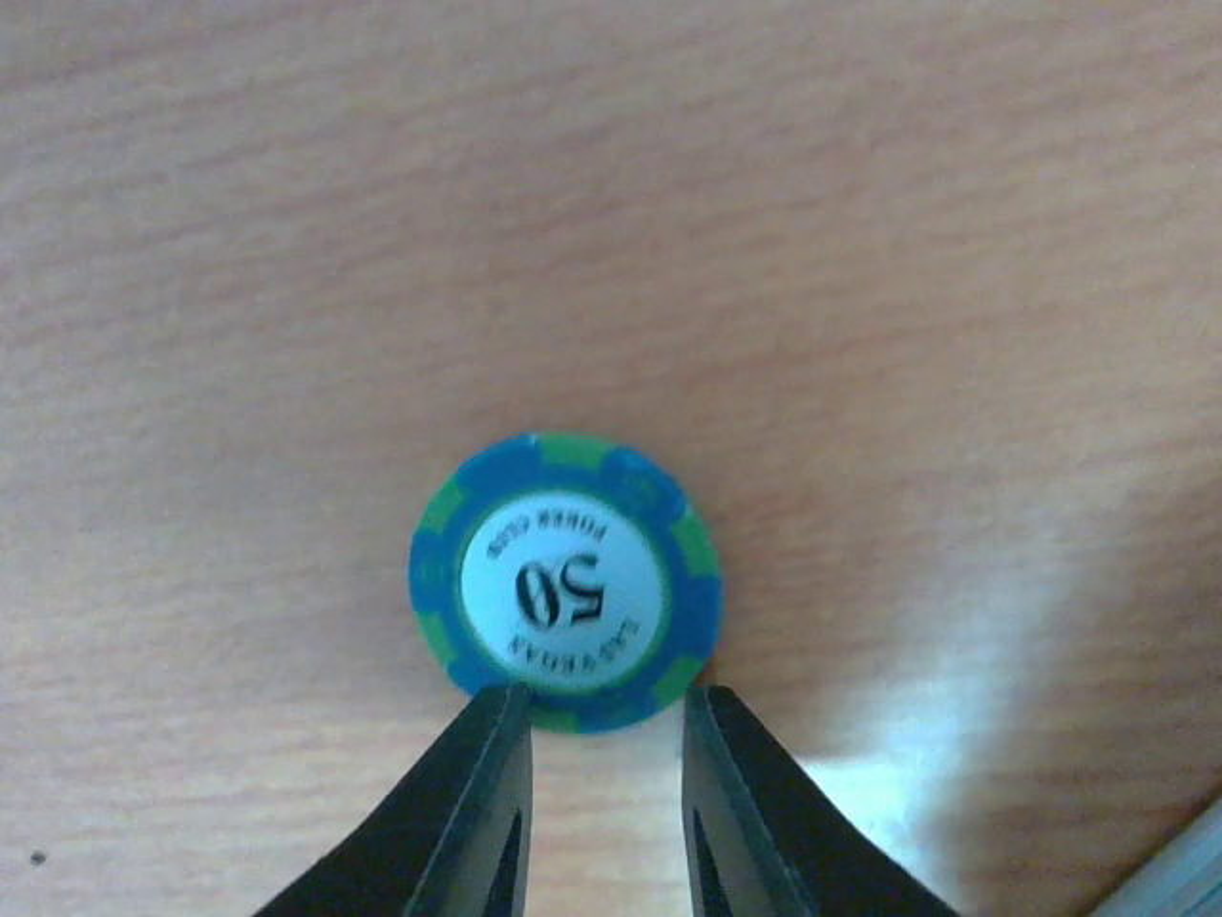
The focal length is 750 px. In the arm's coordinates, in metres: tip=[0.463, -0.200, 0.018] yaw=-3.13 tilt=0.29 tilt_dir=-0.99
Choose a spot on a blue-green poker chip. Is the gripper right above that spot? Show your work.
Blue-green poker chip: at (566, 583)
Going straight down, the gripper lands at: (610, 727)
Offset right in the image: about -0.006 m
Offset up in the image: about 0.020 m
Image right, in the arm's axes = (cos(yaw), sin(yaw)) = (cos(-3.13), sin(-3.13)) = (-1.000, -0.012)
Image up, in the arm's axes = (-sin(yaw), cos(yaw)) = (0.012, -1.000)
Move = offset right * image right + offset up * image up = -0.006 * (-1.000, -0.012) + 0.020 * (0.012, -1.000) = (0.006, -0.020) m
Target = tip + move = (0.463, -0.200) + (0.006, -0.020) = (0.469, -0.220) m
Length of the move = sqrt(0.006^2 + (-0.020)^2) = 0.021 m
Lined up (within 0.02 m)? 0.021 >= 0.02, so no
